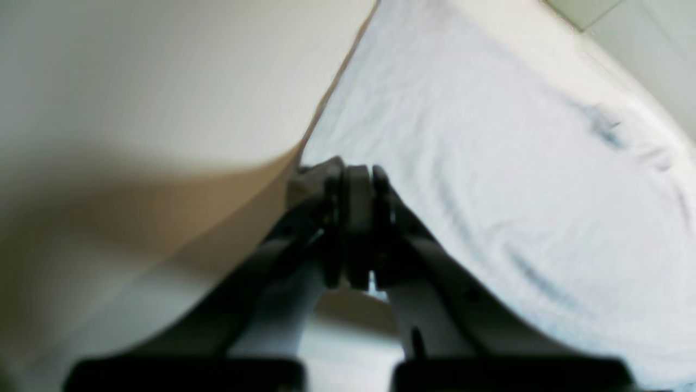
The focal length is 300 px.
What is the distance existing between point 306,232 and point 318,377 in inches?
5.65

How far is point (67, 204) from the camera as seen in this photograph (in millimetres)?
170

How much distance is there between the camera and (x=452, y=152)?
29.9 cm

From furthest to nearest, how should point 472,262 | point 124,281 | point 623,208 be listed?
point 623,208
point 472,262
point 124,281

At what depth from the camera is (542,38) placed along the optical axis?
0.468 m

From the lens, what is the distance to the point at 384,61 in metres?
0.309

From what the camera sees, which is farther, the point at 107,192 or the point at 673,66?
the point at 673,66

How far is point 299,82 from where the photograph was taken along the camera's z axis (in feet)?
0.864

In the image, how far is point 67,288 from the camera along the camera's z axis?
0.515 ft

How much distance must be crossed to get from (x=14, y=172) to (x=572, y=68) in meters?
0.655

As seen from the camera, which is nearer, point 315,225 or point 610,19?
point 315,225

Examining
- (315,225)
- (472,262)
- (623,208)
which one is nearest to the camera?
(315,225)

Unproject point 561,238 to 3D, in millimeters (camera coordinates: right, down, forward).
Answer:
(219, 42, 311)

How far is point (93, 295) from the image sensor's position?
160 mm

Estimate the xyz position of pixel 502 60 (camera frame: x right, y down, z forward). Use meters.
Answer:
(0.200, -0.187, 0.396)

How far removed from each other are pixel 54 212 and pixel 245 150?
115mm

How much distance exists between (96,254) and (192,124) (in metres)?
0.103

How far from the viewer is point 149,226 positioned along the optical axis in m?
0.182

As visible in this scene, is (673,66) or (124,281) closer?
(124,281)

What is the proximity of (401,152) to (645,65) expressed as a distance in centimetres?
58.3

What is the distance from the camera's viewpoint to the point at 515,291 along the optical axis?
0.264 meters

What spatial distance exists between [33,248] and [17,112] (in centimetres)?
8.7

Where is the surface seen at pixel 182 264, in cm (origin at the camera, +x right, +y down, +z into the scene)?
(-10.5, 4.0, 18.1)
